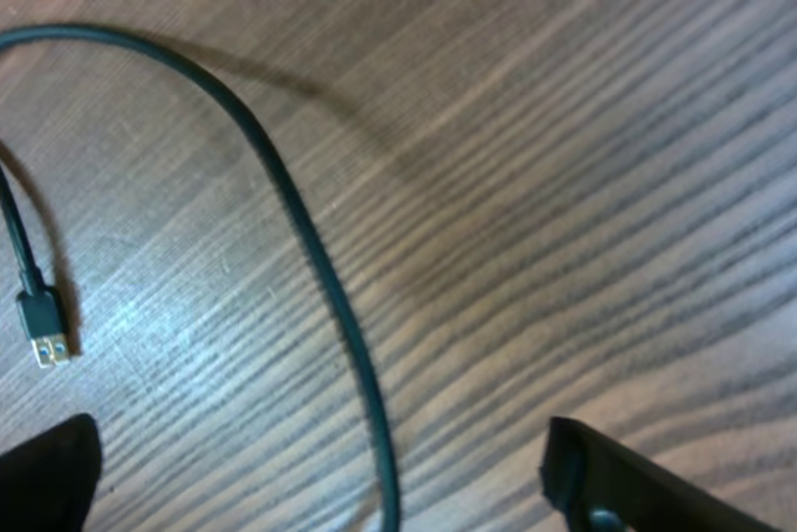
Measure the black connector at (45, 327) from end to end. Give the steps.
Physical size ≈ 3.0 cm
Opposite edges: (37, 292), (54, 364)
Size in the image = √((54 − 37)² + (364 − 292)²) = 74 px
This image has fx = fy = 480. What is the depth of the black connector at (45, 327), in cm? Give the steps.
Depth = focal length × physical size ÷ size in the image = 480 × 3.0 ÷ 74 = 19.5 cm
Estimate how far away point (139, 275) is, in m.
0.186
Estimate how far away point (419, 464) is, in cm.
16.8
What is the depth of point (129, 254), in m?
0.186
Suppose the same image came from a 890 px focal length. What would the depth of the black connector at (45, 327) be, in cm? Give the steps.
Depth = focal length × physical size ÷ size in the image = 890 × 3.0 ÷ 74 = 36.1 cm
